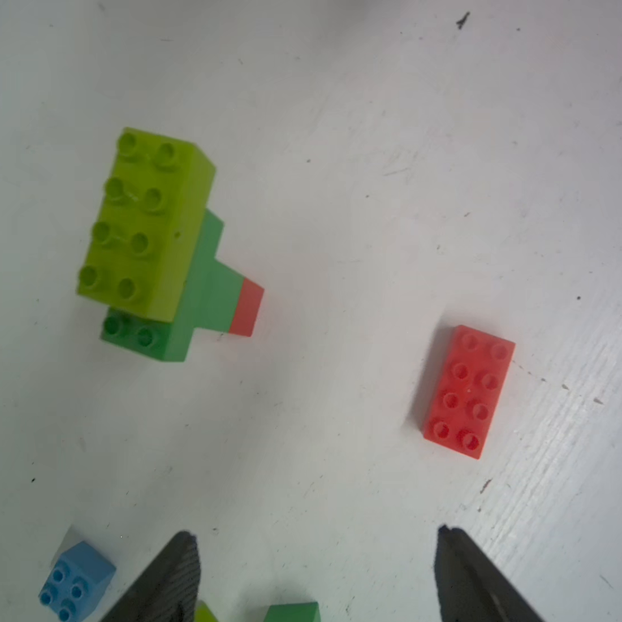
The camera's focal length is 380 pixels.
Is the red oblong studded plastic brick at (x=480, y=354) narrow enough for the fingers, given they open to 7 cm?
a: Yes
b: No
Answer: a
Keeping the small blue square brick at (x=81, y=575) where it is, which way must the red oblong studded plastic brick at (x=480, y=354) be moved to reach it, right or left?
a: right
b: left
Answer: b
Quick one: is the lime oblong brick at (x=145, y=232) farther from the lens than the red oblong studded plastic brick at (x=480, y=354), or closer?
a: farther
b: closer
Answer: b
